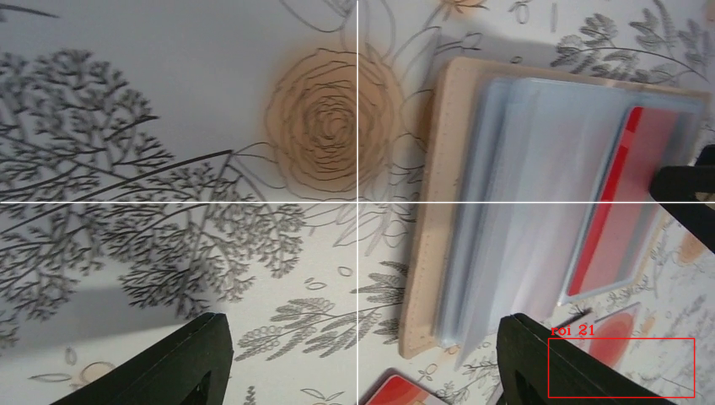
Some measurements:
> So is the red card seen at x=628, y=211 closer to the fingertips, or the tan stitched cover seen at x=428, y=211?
If you compare the red card seen at x=628, y=211 and the tan stitched cover seen at x=428, y=211, the one nearest the gripper jaws is the tan stitched cover.
